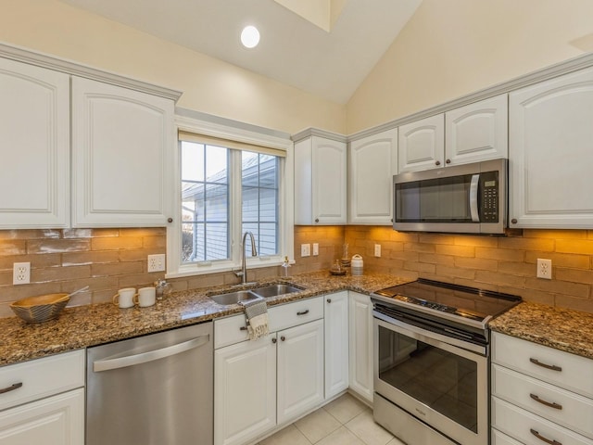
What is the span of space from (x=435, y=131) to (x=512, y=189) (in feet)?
2.16

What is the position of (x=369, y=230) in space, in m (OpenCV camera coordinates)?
(0.75, 0.08, 2.85)

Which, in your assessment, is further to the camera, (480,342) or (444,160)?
(444,160)

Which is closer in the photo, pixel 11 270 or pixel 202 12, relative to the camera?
pixel 11 270

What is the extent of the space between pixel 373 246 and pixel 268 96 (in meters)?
1.76

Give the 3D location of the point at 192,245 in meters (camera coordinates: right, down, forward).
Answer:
(-0.82, 0.18, 2.18)

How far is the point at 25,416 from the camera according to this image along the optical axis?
113 cm

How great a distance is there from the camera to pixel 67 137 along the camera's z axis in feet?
4.67

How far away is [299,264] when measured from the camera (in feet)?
8.91

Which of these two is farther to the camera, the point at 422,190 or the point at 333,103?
the point at 333,103

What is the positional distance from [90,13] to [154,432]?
2.48 metres

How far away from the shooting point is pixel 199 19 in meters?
1.97

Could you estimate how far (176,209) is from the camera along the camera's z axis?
6.60 ft

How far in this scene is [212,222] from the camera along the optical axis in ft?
7.52

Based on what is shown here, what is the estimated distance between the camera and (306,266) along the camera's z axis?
2760mm

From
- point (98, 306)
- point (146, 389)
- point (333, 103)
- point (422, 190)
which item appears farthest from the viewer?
point (333, 103)

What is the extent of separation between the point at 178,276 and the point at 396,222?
172cm

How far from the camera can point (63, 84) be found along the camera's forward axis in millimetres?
1410

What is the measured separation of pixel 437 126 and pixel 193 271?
2.10 metres

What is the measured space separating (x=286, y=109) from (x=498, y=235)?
6.66 ft

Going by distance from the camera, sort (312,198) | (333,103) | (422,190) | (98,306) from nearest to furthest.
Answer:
(98,306)
(422,190)
(312,198)
(333,103)

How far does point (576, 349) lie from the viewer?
1.21 metres

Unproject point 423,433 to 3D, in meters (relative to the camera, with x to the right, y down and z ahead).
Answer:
(0.79, 1.31, 1.71)
